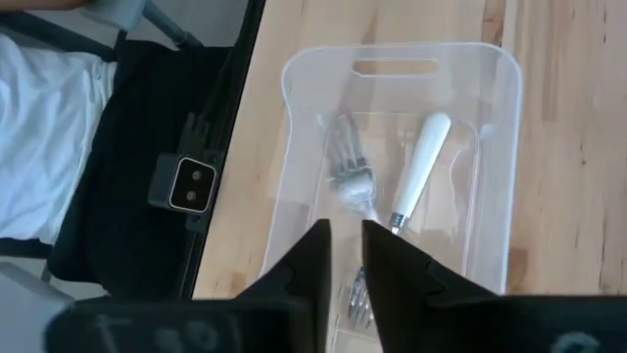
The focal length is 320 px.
depth reading for pixel (194, 132) (centimetres): 28.6
depth reading for pixel (345, 322) (centimetres): 24.0
depth reading for pixel (373, 187) (centimetres): 25.2
depth reading for pixel (573, 240) (centimetres): 20.3
depth reading for pixel (554, 155) (centimetres): 21.6
depth reading for pixel (313, 17) (centimetres): 30.5
pixel (245, 66) depth from viewpoint (centimetres): 31.9
